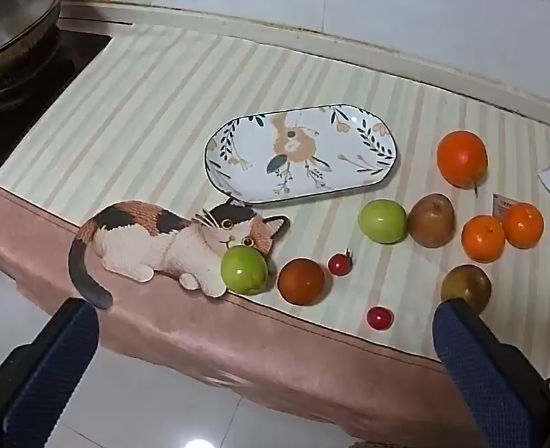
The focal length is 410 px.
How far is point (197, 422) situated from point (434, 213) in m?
0.966

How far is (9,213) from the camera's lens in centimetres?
54.5

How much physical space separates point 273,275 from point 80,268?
10.18 inches

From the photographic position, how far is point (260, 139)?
599 mm

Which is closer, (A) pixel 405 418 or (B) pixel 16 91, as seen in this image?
(A) pixel 405 418

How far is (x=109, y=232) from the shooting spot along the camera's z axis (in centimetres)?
53.2

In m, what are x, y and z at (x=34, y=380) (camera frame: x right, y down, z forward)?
(-0.056, 0.038, 0.079)

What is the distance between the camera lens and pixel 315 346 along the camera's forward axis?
1.505 ft

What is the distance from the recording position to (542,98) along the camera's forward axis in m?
0.610

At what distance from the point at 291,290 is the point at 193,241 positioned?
6.00 inches

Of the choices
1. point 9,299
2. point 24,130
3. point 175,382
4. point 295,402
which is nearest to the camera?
point 295,402

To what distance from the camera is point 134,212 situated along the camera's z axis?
549 mm

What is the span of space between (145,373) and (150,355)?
710mm

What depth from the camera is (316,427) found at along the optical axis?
1.102 m

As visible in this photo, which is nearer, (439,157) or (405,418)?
(405,418)

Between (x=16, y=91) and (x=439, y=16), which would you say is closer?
(x=439, y=16)

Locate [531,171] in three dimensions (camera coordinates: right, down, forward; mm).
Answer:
(429, -76, 583)

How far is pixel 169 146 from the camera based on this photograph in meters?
0.608

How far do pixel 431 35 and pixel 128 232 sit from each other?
0.577 m

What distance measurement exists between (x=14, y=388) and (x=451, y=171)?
572mm

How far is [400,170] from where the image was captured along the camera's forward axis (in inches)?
23.00

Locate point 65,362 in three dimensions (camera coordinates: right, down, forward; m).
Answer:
(-0.055, 0.038, 0.095)

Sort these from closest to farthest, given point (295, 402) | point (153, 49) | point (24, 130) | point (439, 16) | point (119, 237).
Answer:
1. point (295, 402)
2. point (119, 237)
3. point (439, 16)
4. point (24, 130)
5. point (153, 49)
